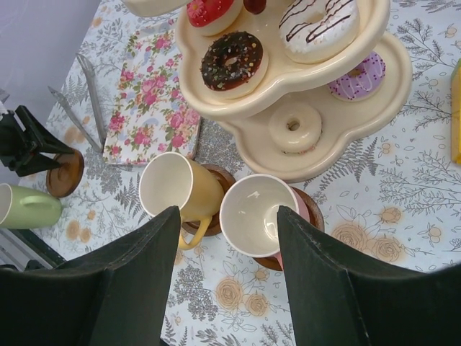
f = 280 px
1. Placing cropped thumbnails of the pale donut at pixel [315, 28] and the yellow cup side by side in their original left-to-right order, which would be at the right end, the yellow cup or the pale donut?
The pale donut
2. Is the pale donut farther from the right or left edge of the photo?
Left
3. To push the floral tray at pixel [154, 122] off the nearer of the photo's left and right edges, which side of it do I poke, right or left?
Right
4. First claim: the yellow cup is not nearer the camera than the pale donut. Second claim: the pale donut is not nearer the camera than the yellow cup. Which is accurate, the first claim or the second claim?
The first claim
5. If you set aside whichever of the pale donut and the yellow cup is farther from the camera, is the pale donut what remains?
Yes
